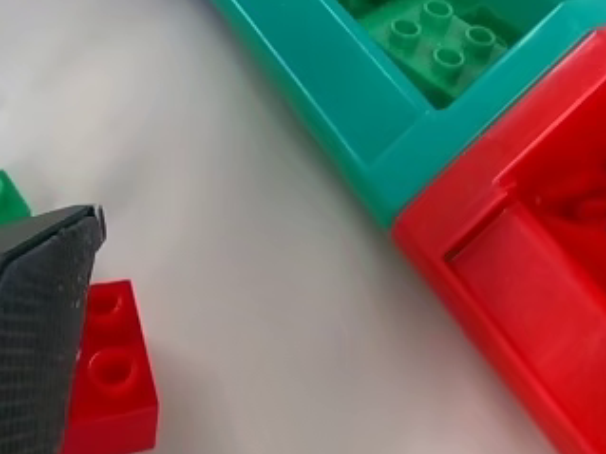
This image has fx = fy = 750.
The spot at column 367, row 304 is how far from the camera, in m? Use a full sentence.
In this image, the depth of the spot at column 367, row 304 is roughly 0.197 m.
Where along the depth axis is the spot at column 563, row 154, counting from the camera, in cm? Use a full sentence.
Along the camera's viewing axis, the spot at column 563, row 154 is 17.0 cm out.
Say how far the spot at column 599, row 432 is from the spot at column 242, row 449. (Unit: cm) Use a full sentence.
Going straight from the spot at column 599, row 432 to the spot at column 242, row 449 covers 7.5 cm.
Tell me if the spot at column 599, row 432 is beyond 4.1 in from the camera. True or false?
True
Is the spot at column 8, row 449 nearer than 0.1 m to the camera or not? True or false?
True
